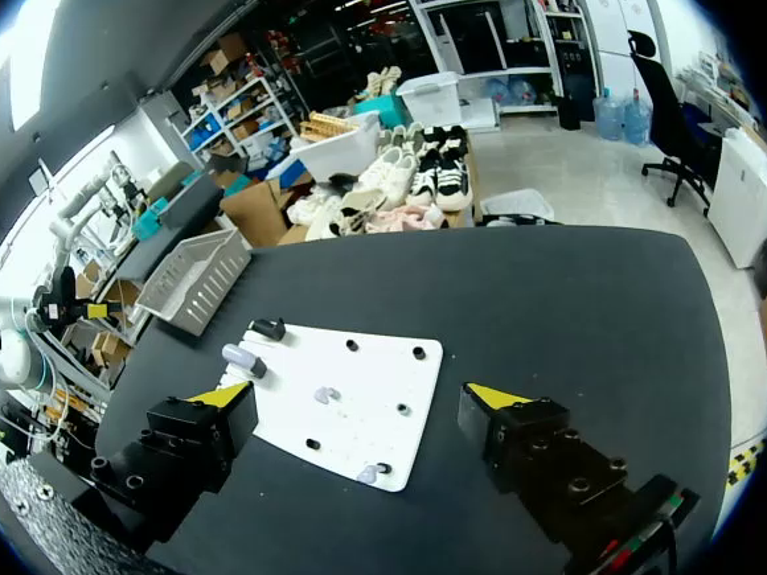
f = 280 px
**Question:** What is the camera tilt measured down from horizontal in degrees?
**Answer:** 45

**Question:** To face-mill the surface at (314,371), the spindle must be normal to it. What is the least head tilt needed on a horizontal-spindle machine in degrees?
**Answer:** 90

